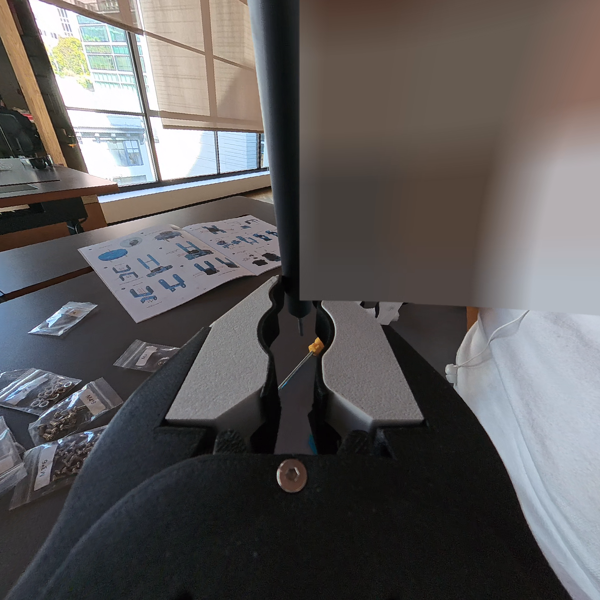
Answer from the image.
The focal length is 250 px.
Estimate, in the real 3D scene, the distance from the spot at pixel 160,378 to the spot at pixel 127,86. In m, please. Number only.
4.28
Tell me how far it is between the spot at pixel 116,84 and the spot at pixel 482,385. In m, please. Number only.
4.25
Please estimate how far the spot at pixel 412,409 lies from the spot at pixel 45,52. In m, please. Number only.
3.23
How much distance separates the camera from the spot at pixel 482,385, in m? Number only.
0.26
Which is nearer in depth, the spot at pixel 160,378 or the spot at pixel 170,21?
spot at pixel 160,378
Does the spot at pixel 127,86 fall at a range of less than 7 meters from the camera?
Yes.
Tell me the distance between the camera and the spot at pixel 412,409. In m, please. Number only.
0.07
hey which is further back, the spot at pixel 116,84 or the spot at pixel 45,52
spot at pixel 116,84
